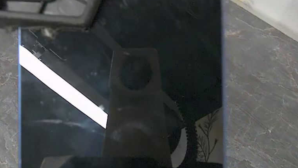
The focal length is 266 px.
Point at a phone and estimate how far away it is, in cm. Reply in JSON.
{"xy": [120, 129], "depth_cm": 9.0}
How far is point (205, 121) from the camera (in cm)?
8.8
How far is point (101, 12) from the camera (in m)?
0.093
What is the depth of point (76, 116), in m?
0.091
